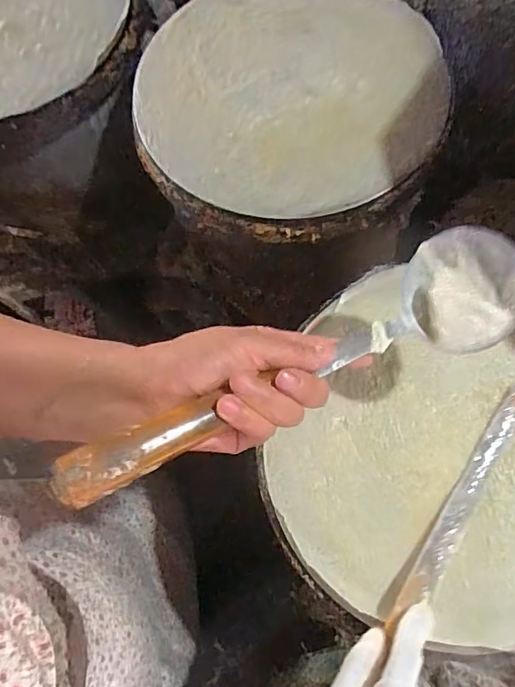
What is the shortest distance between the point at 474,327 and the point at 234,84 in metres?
0.47

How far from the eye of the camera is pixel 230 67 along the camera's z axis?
2.228 feet

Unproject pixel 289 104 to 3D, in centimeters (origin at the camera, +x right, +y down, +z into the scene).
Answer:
(5.2, -28.3, 63.3)

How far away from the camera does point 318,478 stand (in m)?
0.46

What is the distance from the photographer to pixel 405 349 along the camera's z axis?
1.608ft

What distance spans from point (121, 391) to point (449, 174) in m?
0.83

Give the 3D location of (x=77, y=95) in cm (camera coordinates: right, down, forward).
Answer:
(-22.3, -31.5, 72.3)

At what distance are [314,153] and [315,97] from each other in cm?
7.7

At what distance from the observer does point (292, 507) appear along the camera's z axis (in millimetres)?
459

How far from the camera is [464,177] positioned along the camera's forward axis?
89.3 centimetres

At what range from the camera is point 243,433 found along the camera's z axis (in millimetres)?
296

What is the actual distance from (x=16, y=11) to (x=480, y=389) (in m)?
0.78

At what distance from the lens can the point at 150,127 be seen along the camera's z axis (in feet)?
2.16

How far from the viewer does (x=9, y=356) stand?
1.035 feet

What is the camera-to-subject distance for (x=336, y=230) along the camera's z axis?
0.59 meters

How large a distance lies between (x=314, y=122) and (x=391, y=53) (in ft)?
0.47

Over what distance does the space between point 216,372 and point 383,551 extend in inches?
10.47

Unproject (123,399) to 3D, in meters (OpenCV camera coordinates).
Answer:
(-0.072, 0.036, 0.290)
